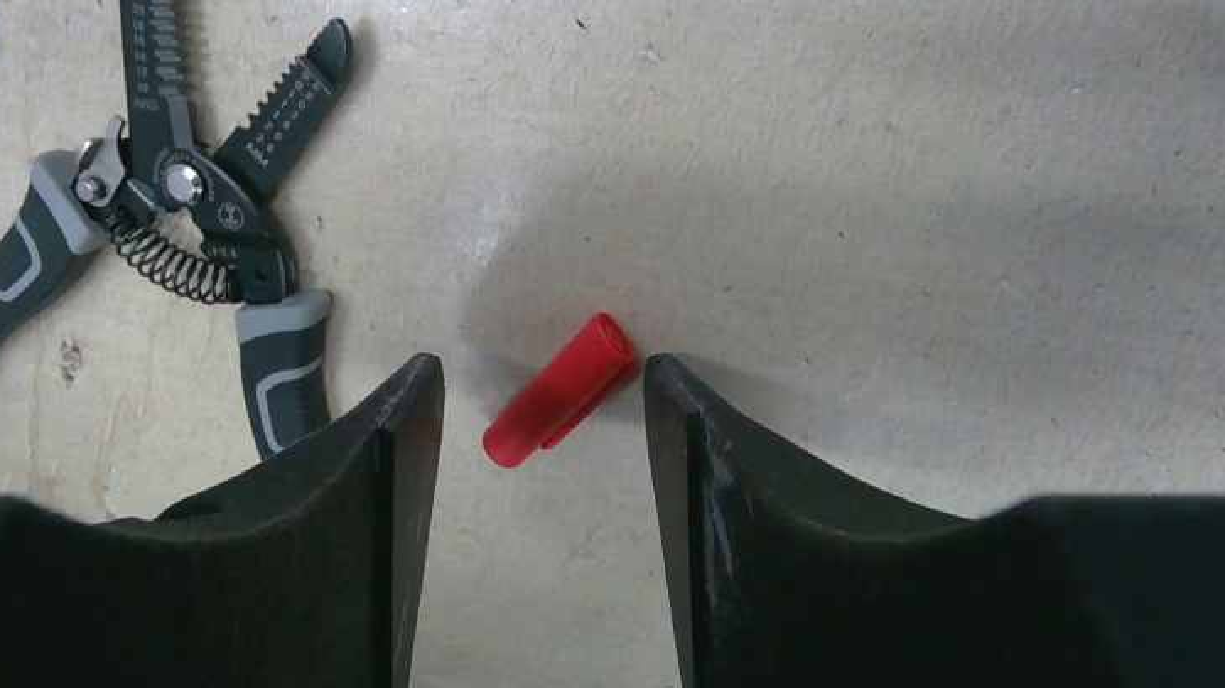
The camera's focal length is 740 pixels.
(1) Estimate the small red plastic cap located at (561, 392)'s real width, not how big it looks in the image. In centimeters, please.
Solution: roughly 1.4 centimeters
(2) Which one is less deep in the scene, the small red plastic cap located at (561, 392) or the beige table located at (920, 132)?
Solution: the beige table
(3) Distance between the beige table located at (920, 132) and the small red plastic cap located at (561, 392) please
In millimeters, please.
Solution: roughly 83 millimeters
